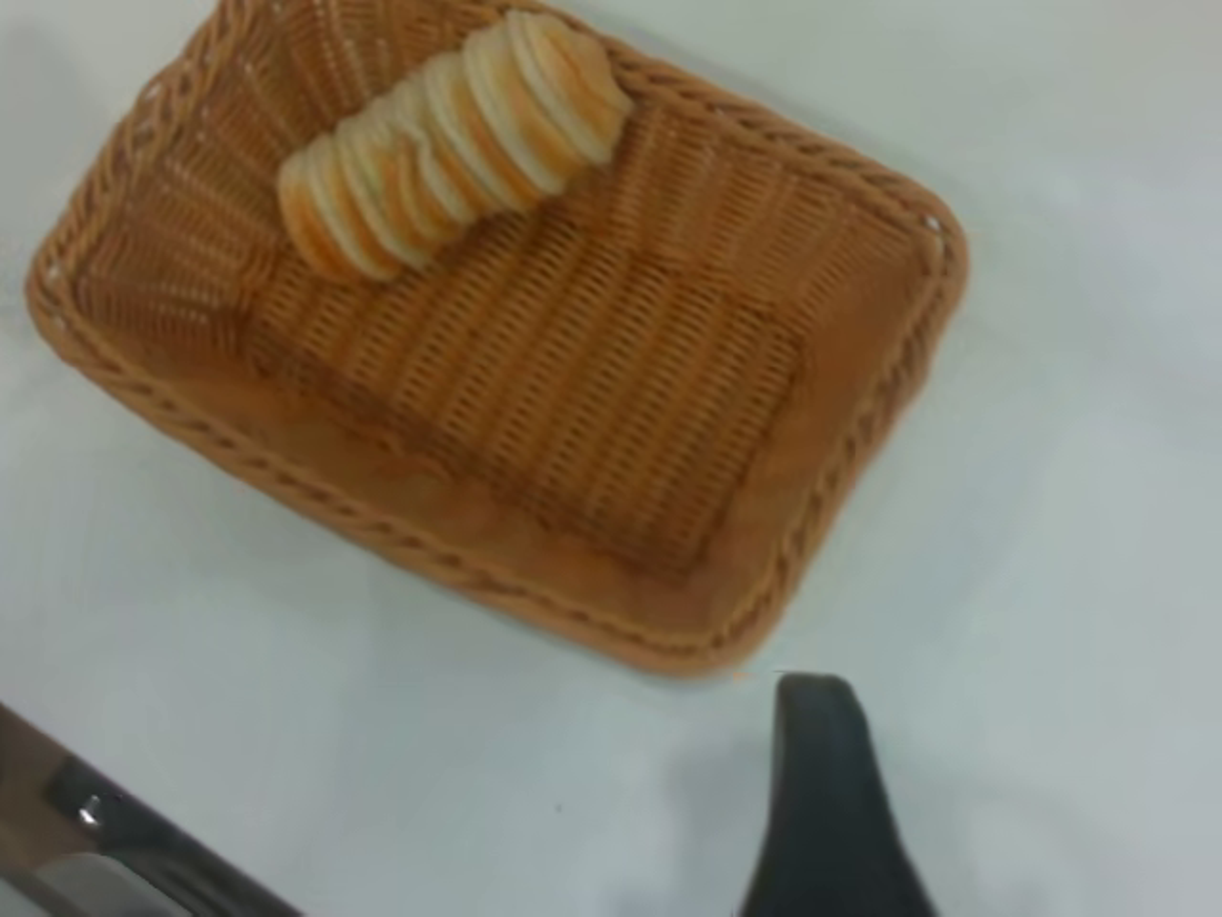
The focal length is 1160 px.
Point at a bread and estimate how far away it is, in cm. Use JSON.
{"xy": [485, 132], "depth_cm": 42.5}
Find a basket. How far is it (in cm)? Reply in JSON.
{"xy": [604, 421], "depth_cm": 47.8}
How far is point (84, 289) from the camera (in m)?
0.420
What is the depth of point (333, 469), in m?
0.414
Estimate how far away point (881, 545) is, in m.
0.473
